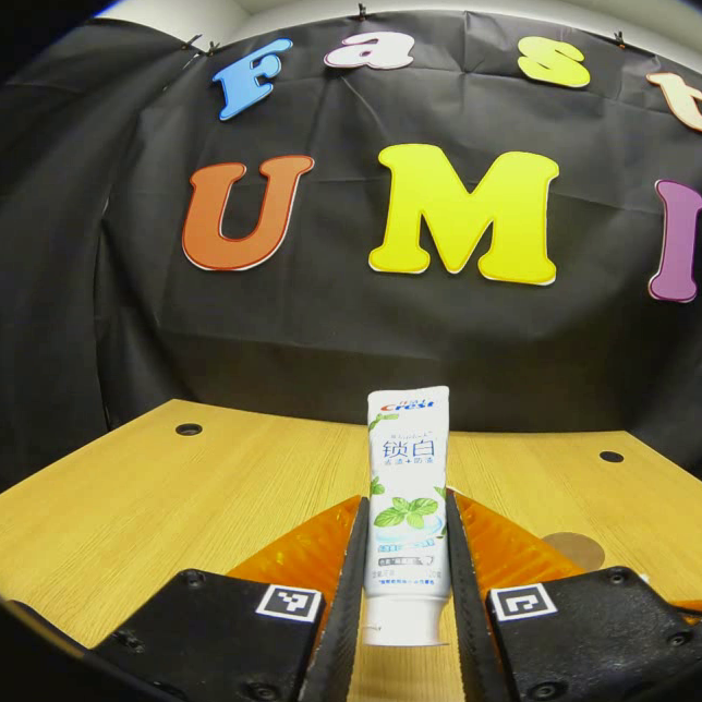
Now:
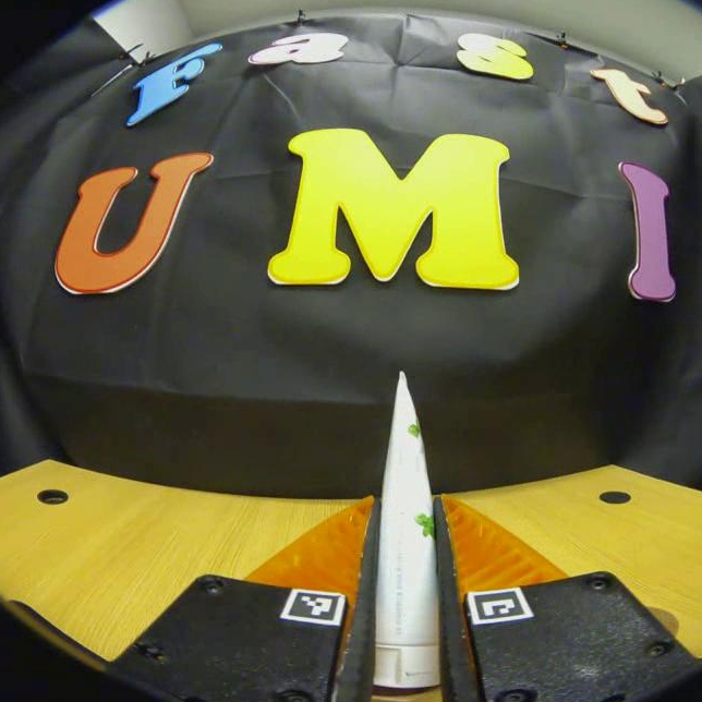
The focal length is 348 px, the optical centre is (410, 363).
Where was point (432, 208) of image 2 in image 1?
[493, 218]
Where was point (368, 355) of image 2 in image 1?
[439, 327]
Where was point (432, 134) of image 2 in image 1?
[495, 150]
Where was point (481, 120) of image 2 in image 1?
[539, 132]
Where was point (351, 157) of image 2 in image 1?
[430, 172]
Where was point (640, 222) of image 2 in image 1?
[668, 235]
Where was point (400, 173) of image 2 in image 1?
[469, 188]
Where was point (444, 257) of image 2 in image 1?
[499, 258]
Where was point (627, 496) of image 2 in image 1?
[620, 458]
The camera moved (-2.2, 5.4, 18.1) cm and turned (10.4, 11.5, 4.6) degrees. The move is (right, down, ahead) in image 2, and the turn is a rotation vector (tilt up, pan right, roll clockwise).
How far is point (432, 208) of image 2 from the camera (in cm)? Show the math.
Same point in image 1: (493, 218)
Lens distortion: too large to triangulate
Depth by eye ≈ 46.3 cm
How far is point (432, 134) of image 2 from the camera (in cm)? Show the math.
Same point in image 1: (495, 150)
Lens distortion: too large to triangulate
Depth by eye ≈ 47.1 cm
